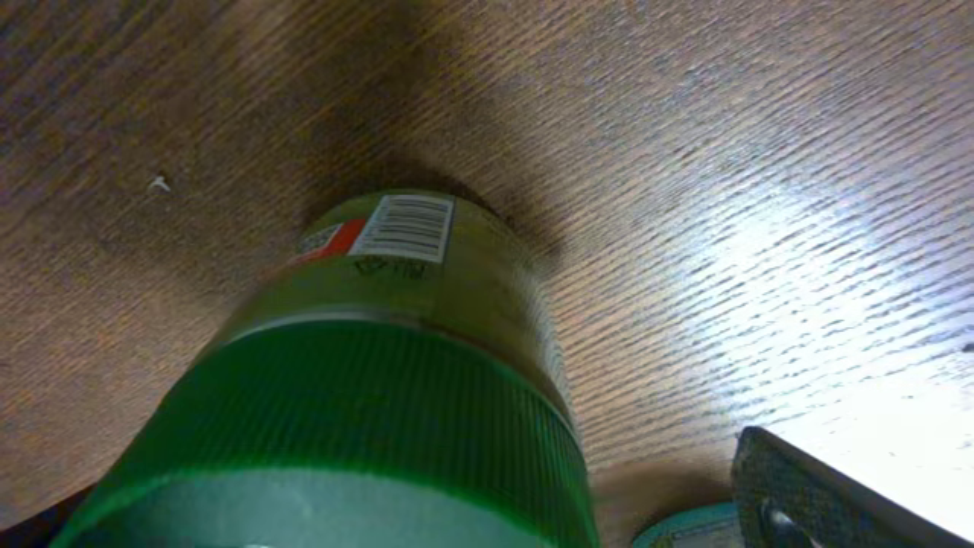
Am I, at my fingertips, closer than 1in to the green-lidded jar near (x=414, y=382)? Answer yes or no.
no
